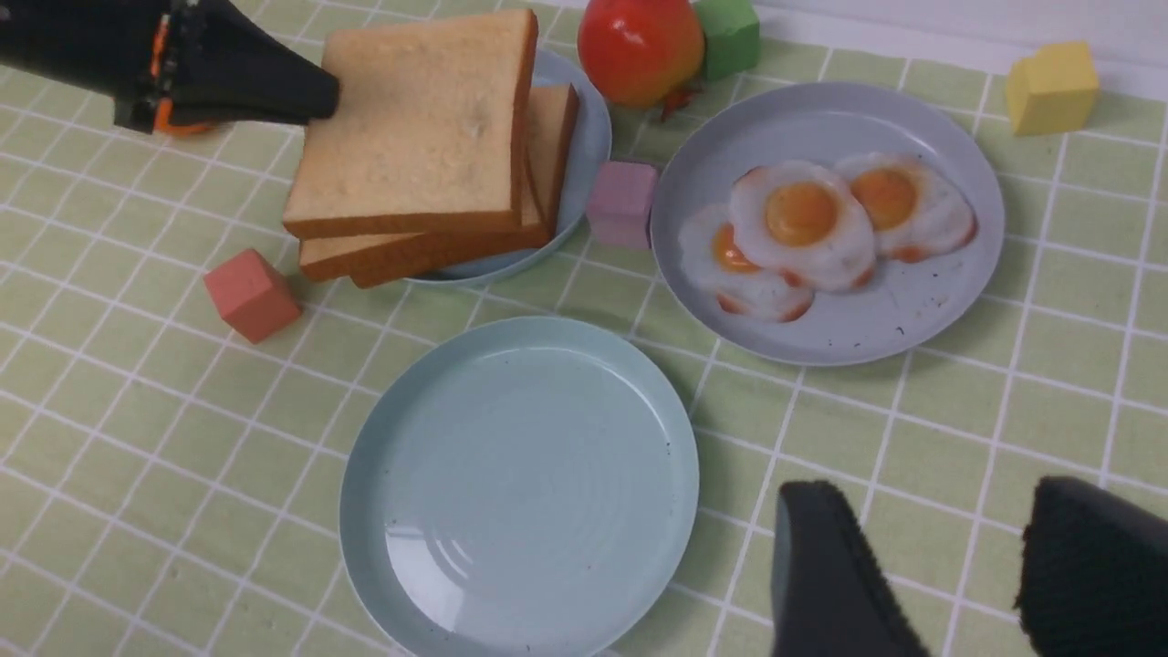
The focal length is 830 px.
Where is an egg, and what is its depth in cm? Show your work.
Pixel: (800, 222)
Edge pixels: (734, 226), (870, 226)
Apparent size = 870 - 734 = 136 px
Real size ~ 7.3 cm
Depth = focal length * real size / apparent size = 830 * 7.3 / 136 = 44.6 cm
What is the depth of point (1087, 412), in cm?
40.0
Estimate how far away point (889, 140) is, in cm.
48.6
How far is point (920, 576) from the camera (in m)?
0.381
